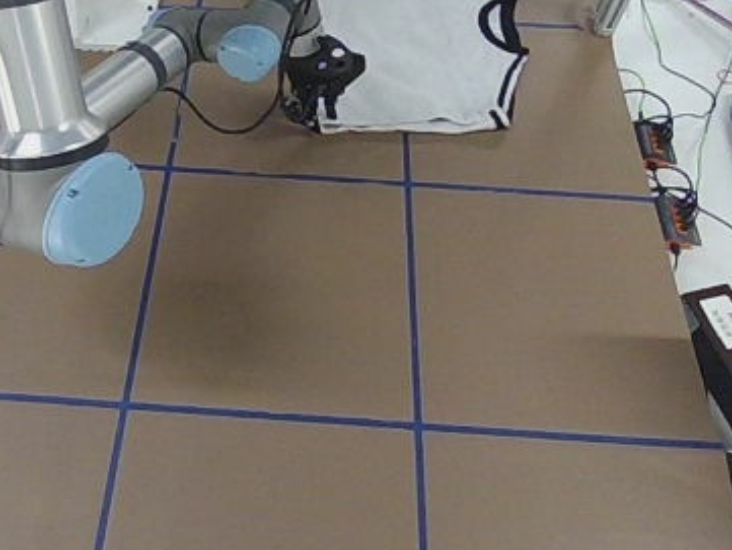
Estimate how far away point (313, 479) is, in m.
0.97
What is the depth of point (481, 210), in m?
1.21
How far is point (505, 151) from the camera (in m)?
1.28
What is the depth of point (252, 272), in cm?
114.2
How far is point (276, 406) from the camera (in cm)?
102.0
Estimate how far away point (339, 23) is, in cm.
144.9
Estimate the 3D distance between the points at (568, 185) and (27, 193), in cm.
89.6
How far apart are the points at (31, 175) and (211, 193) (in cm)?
53.6
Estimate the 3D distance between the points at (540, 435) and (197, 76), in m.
0.82
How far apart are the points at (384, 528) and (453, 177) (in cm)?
57.1
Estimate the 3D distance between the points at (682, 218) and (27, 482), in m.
1.11
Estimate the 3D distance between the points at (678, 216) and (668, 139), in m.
0.17
